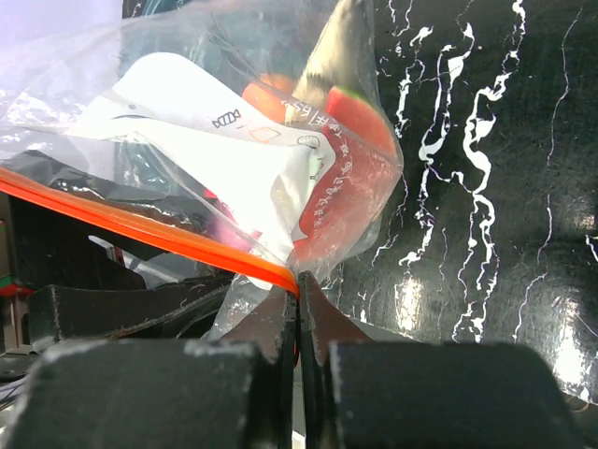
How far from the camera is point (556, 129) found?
0.275 metres

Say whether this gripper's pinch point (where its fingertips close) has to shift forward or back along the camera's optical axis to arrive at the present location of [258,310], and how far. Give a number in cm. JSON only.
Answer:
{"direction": "back", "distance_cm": 5.1}

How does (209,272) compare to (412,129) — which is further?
(412,129)

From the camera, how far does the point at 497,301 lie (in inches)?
11.98

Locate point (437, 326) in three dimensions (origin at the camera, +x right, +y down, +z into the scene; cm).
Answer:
(12.5, 9.1, 33.7)

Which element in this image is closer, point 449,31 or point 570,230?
point 570,230

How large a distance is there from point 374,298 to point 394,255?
0.169 ft

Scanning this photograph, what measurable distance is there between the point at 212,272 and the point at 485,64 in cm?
28.0

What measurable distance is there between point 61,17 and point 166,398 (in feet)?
2.971

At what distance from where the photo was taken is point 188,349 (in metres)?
0.035

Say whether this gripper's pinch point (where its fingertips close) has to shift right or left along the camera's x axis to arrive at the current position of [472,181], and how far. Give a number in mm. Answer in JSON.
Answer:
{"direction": "right", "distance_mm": 148}

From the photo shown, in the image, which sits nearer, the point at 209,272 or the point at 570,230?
the point at 209,272

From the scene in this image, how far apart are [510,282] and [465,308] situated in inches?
1.73

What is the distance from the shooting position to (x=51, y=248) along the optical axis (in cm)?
15.6

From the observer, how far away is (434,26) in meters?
0.331

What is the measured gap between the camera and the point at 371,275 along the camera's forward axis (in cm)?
38.0

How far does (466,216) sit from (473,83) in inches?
4.49

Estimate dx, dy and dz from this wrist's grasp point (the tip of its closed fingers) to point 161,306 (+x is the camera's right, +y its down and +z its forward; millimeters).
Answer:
(-64, 17, 19)

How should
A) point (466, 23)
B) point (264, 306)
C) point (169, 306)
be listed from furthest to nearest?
point (466, 23) > point (169, 306) > point (264, 306)

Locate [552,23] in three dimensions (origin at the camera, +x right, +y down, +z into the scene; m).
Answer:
(0.190, -0.155, 0.275)

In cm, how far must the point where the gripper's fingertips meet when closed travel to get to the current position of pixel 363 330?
26.2

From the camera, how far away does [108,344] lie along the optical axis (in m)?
0.034

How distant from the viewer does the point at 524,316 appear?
0.957ft

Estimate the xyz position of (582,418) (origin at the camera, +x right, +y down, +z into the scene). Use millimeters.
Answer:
(209, 142, 270)

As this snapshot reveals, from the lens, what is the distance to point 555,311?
0.913 feet

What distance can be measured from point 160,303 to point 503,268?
267 mm

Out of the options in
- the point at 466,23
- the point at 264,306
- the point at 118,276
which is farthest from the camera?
the point at 466,23
